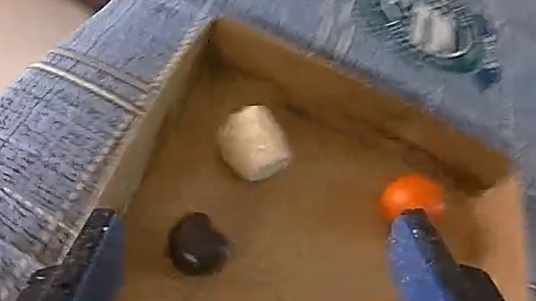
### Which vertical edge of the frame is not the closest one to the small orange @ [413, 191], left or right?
left

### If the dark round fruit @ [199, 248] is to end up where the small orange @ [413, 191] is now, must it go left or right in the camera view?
right

